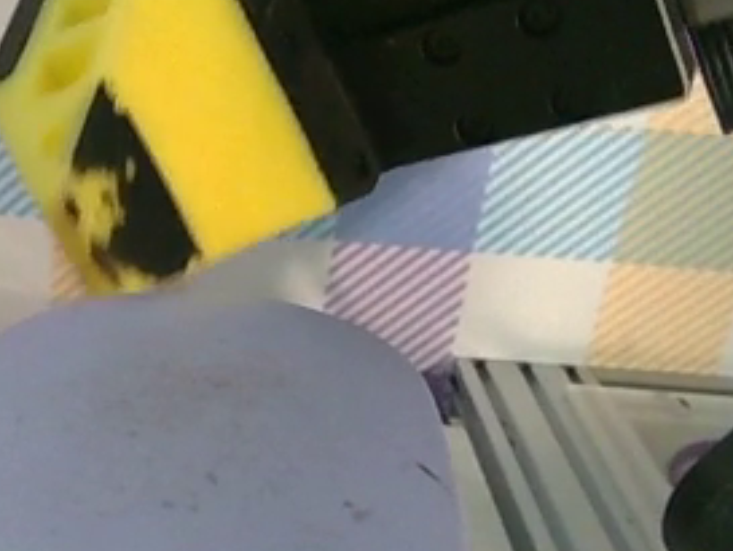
Q1. From this vantage point, how far off is the spot at pixel <610, 388>?
A1. roughly 71.7 cm

Q2. State how much farther from the camera the spot at pixel <608, 114> is than the spot at pixel <143, 84>.
A2. roughly 4.2 cm

Q3. Can you tell if the spot at pixel <288, 482> is more than 10 cm away from the camera? (Y/N)
A3. N

Q4. Tell me which of the spot at pixel <575, 409> and the spot at pixel <275, 194> is more distant from the lens.
A4. the spot at pixel <575, 409>

Q5. Estimate the camera's range to the spot at pixel <567, 310>.
A5. roughly 71.4 cm

Q6. Give me the direct distance from the spot at pixel <288, 482> to the spot at pixel <608, 114>.
A6. roughly 11.4 cm

